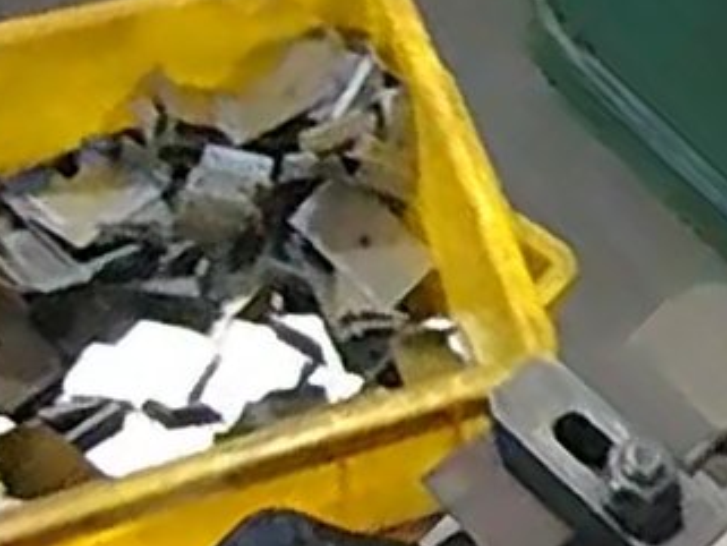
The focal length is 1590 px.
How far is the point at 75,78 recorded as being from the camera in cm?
77.9

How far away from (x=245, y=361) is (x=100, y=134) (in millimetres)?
135

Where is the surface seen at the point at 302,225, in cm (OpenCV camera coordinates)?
(-2.8, -2.3, 77.1)

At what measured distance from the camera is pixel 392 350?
74.0cm

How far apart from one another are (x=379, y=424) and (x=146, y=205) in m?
0.207

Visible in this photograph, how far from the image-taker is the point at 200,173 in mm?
758

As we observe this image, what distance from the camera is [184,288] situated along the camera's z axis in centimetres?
77.8

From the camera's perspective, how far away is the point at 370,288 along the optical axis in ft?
2.522

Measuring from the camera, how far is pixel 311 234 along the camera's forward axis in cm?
77.2

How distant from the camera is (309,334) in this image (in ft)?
2.506

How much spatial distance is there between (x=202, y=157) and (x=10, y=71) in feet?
0.320

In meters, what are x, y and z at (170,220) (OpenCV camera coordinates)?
(-0.089, -0.024, 0.763)

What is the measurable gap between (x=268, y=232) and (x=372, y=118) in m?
0.077

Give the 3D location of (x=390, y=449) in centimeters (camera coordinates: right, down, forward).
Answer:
(1.2, 7.3, 66.0)

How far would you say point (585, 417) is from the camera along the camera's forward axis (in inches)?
21.24

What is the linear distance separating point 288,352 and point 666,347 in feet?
0.733

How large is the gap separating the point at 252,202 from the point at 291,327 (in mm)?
62

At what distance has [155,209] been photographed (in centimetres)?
77.3
